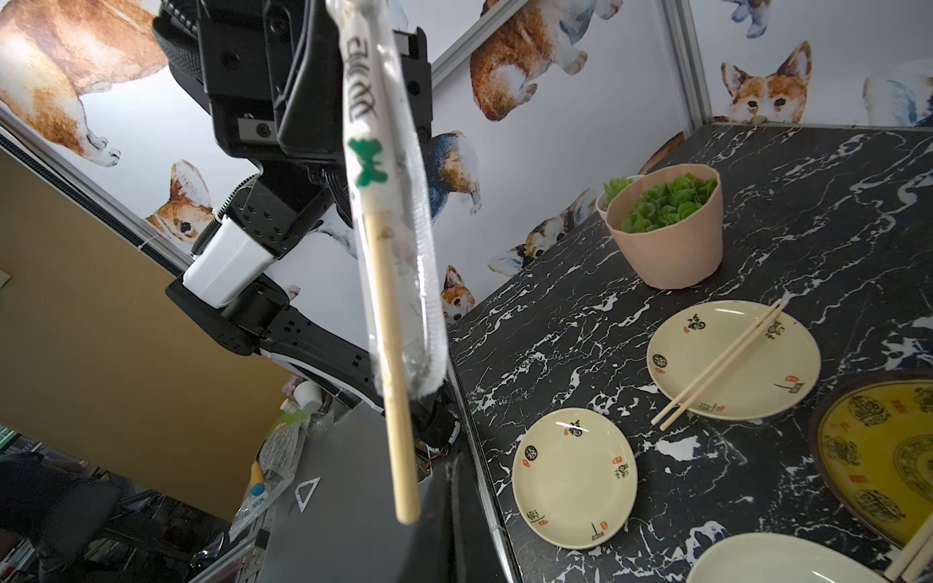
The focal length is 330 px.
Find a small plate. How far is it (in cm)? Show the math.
Position in the image: (575, 474)
Edges: (517, 450), (631, 507)
Span in the image = √((631 - 517)² + (507 - 450)²) = 127 px
Real span ≈ 14.5 cm
Distance from the camera = focal length · real span / span in the image = 330 · 14.5 / 127 = 37.7 cm
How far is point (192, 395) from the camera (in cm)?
91.7
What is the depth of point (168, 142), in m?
0.563
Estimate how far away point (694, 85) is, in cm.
66.9
